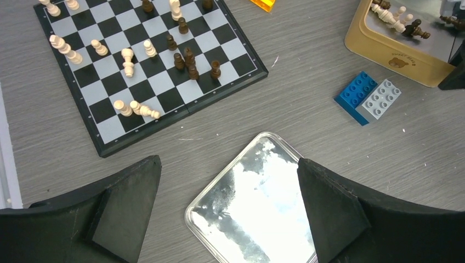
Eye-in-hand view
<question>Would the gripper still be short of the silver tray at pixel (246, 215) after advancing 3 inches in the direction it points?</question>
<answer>No.</answer>
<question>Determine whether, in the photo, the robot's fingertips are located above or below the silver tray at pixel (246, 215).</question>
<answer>The robot's fingertips appear above the silver tray at pixel (246, 215) in the photo.</answer>
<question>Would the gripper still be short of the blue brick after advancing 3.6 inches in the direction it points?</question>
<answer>Yes.</answer>
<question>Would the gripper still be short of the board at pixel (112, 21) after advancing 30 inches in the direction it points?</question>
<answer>No.</answer>
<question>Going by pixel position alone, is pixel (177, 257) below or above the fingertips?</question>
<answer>Pixel (177, 257) appears below the fingertips in the photo.</answer>
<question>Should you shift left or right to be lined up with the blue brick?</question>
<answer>Right, I think.</answer>
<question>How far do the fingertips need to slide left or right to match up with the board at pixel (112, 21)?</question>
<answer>That's 7.6 inches left.</answer>
